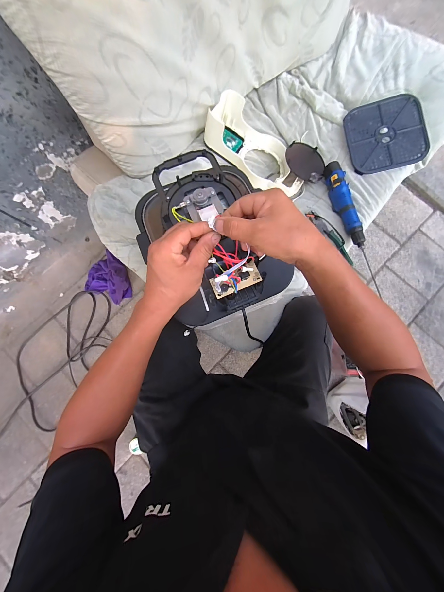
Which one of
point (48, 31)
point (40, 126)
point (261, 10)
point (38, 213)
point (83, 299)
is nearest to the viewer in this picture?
point (48, 31)

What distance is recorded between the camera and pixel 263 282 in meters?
0.436

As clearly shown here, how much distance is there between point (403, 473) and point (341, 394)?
2.335 feet

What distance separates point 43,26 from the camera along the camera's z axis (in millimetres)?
355

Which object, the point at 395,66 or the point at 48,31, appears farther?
the point at 395,66

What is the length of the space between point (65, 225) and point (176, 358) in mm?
838

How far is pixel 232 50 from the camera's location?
573mm

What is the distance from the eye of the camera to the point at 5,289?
0.943m

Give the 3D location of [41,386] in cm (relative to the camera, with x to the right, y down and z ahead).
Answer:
(-79.5, 40.0, 95.1)

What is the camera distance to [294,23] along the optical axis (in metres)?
0.618

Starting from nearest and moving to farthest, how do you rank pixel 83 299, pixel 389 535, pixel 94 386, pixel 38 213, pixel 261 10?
pixel 389 535, pixel 94 386, pixel 261 10, pixel 38 213, pixel 83 299

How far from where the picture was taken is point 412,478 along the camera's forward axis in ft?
0.660

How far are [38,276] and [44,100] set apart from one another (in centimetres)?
70.9

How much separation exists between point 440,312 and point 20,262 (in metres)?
1.839

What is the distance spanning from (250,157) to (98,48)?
44.1 centimetres

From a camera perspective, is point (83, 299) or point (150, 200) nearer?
point (150, 200)

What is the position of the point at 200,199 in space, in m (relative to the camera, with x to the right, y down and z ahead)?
(-0.037, -0.171, 0.382)

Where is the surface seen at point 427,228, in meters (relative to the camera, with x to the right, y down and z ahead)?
(0.959, -0.316, 1.005)

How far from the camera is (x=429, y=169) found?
0.992 meters

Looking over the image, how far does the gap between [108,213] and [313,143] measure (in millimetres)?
675

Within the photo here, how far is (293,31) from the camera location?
2.073 ft

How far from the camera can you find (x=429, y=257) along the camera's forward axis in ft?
3.279

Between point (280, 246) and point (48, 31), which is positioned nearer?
point (280, 246)
